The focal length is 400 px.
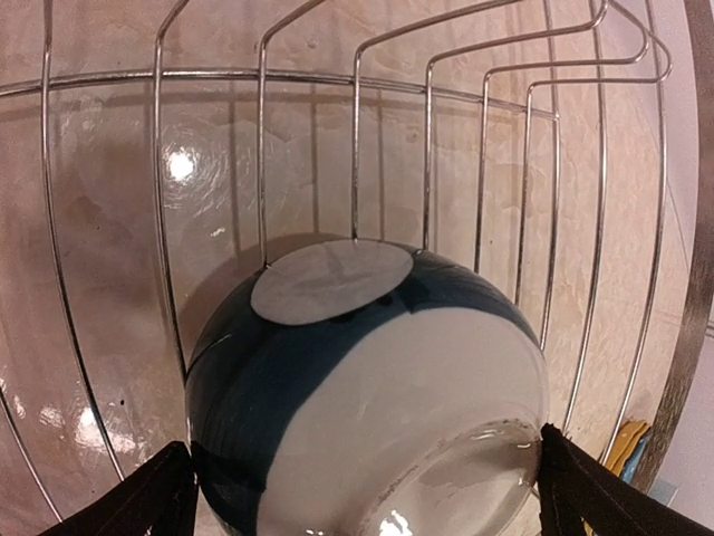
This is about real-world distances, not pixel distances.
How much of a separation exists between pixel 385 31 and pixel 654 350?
537 mm

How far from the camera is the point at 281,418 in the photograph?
6.9 centimetres

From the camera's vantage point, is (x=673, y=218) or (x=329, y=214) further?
(x=673, y=218)

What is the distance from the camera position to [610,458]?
1.275 ft

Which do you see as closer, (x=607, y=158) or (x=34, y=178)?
(x=34, y=178)

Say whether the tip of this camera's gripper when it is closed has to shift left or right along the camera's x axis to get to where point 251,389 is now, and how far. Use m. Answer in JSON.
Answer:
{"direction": "left", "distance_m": 0.022}

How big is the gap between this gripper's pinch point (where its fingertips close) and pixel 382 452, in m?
0.03

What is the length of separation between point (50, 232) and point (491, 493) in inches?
5.93

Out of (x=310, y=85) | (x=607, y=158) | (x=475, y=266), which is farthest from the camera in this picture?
(x=607, y=158)

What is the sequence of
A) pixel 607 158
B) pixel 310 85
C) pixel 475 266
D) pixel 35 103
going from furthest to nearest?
pixel 607 158 > pixel 475 266 > pixel 310 85 > pixel 35 103

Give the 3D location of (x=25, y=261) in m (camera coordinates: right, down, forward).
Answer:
(-0.109, -0.002, 0.097)

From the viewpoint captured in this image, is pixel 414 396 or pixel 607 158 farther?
pixel 607 158

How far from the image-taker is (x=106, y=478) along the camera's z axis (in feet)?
0.40

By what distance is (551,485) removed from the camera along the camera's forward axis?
0.267 feet

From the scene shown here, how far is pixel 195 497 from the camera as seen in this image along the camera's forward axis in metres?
0.09

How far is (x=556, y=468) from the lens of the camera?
8.0cm

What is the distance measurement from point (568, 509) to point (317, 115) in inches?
5.91

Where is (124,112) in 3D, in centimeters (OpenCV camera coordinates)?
(-7.6, -5.1, 10.6)

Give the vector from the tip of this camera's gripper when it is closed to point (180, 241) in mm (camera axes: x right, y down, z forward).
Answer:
(-62, -60, 30)

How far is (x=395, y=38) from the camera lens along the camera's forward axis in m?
0.15

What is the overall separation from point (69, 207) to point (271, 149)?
7.3cm

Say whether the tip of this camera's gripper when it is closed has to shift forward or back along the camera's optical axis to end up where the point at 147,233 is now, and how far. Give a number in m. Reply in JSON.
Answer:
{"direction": "forward", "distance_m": 0.024}

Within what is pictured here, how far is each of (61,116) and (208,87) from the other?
51mm

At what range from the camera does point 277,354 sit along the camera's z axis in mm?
74

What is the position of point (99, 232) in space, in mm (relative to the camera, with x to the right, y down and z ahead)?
(-84, -12, 109)

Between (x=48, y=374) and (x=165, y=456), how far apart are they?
0.07 m

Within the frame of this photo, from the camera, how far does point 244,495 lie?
70 mm
